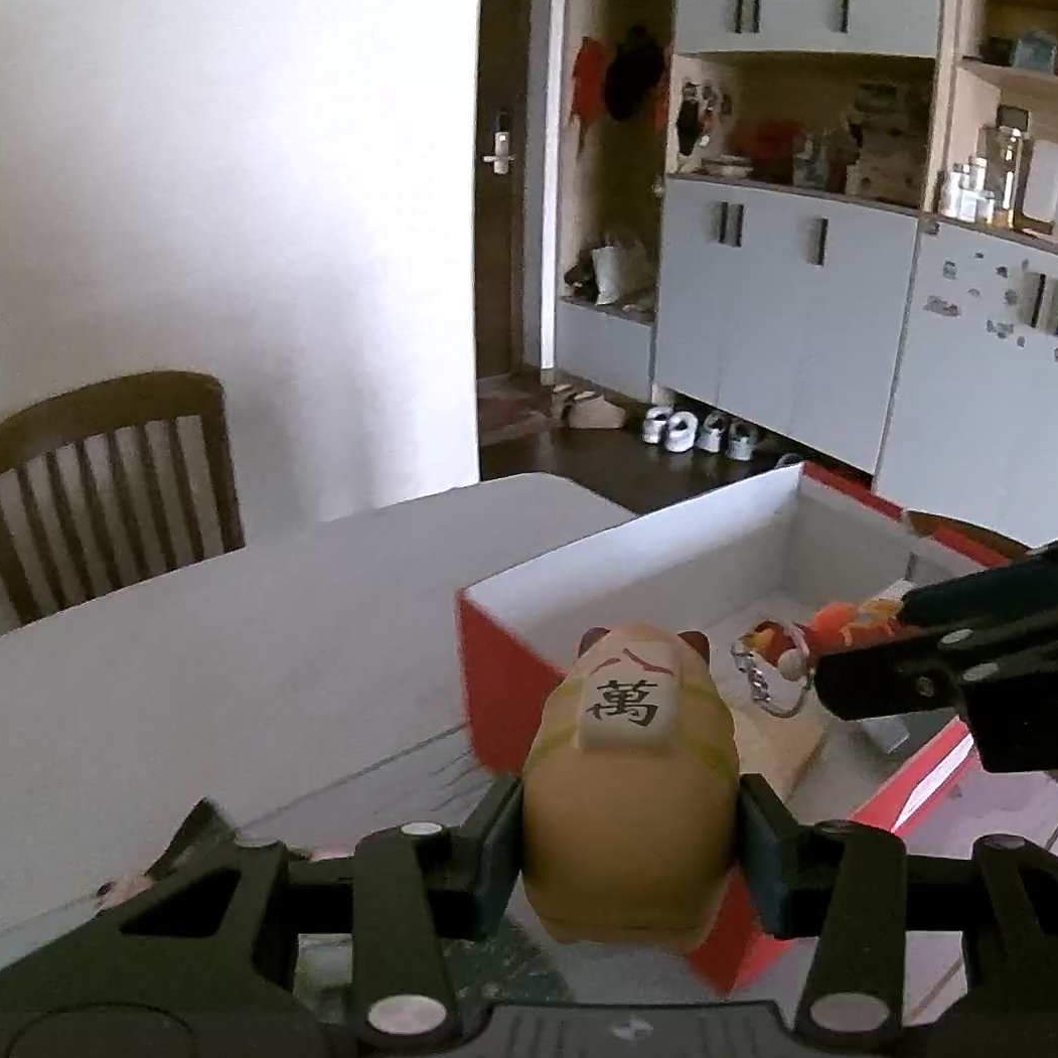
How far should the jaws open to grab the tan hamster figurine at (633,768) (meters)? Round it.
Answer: 0.04 m
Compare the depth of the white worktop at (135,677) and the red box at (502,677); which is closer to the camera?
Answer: the red box
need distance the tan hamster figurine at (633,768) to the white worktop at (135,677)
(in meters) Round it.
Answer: 0.46 m
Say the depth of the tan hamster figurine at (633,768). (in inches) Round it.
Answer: 5 in
